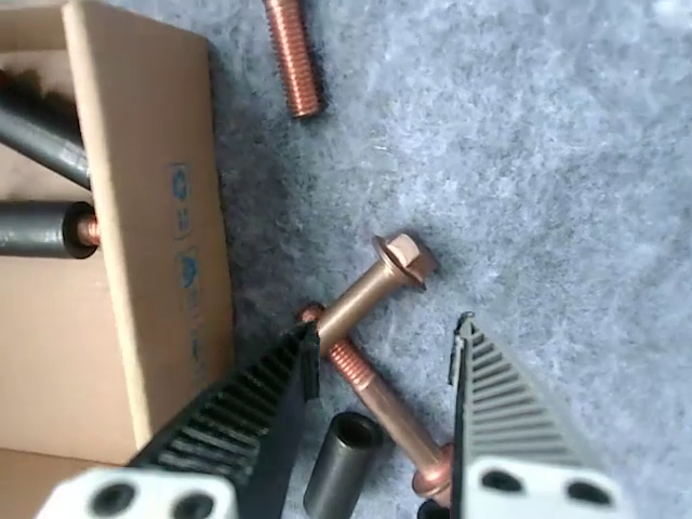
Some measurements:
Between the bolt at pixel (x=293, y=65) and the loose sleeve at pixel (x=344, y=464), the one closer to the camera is the bolt.
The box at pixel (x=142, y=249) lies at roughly 4.3 inches from the camera.
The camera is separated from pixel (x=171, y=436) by 3.5 inches.
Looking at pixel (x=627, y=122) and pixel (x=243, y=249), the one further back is pixel (x=243, y=249).
